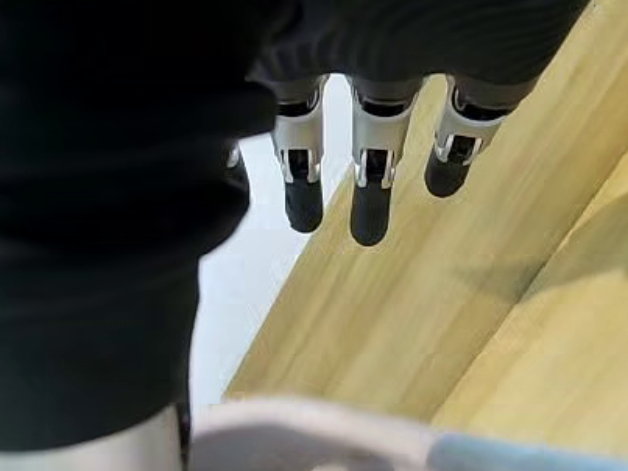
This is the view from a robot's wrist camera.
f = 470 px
| the surface at <17, 148> / the surface at <611, 295> distance (centimeters) | 14 |
| the surface at <395, 0> vs the surface at <611, 295> closest | surface at <395, 0> |
| the surface at <17, 148> depth from viewpoint (centimeters) | 4 |
| the surface at <326, 19> depth (from camera) (centimeters) | 6 |
| the surface at <296, 16> z distance from camera (centimeters) | 6 |
| depth to the surface at <563, 337> (centimeters) | 14 |
| measured depth of the surface at <583, 396> (centimeters) | 13 |
